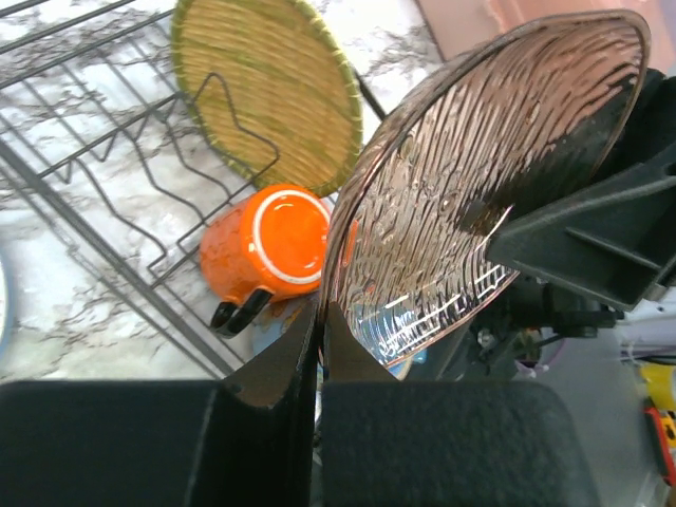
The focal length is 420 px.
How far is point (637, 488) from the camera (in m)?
0.741
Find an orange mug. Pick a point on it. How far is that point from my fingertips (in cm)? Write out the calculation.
Where the fingertips would meet: pixel (323, 310), depth ≈ 14.9 cm
Orange mug: pixel (261, 252), depth ≈ 28.2 cm
Ahead = object depth - fingertip depth = 28.2 - 14.9 = 13.3 cm
Right of the fingertips ≈ -4.8 cm
Down from the fingertips ≈ -2.3 cm
Distance = √(ahead² + right² + down²) = √(13.3² + (-4.8)² + (-2.3)²) = 14.3 cm
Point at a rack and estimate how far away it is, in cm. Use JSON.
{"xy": [107, 153], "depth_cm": 33.7}
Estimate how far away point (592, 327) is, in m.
0.491
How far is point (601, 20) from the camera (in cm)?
13.5
